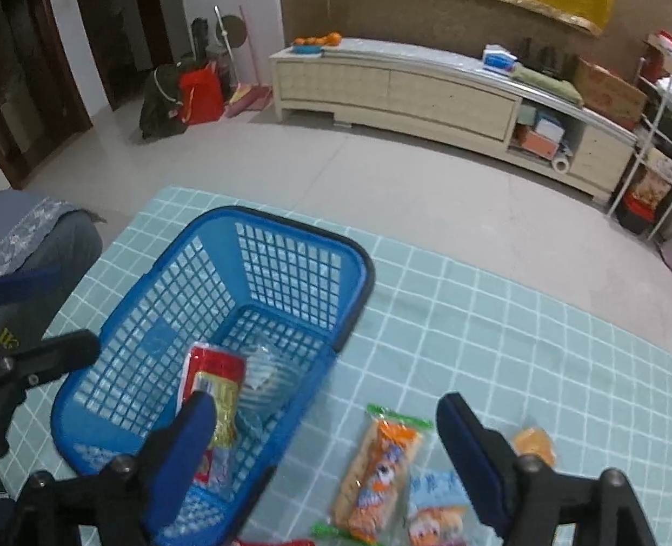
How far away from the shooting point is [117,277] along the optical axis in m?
0.41

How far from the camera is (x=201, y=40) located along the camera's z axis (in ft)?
4.92

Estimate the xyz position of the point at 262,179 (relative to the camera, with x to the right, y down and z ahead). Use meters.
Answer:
(-0.294, -0.382, 1.287)

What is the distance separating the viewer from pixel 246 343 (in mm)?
350

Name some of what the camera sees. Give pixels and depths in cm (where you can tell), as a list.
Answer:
- orange biscuit pack (376, 475): 23.0 cm
- clear pale blue pack (265, 372)
- blue plastic basket (357, 270): 25.9 cm
- table (540, 351): 33.2 cm

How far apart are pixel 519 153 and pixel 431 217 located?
2.073 ft

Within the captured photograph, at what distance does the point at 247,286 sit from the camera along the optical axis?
0.36 metres

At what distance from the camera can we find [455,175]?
128.6 centimetres

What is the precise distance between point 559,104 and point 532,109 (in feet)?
0.45

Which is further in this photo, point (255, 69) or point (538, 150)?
point (255, 69)

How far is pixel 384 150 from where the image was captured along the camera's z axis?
1.40m

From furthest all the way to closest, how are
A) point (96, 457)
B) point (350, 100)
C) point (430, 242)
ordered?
point (350, 100) → point (430, 242) → point (96, 457)

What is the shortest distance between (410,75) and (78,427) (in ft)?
4.89

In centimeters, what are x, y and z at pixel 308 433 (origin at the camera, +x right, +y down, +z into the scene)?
(-2.5, 15.1, 28.7)

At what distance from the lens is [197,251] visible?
29.8cm

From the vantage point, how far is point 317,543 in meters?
0.22

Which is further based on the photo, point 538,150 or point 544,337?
point 538,150

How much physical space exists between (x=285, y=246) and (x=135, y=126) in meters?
2.27
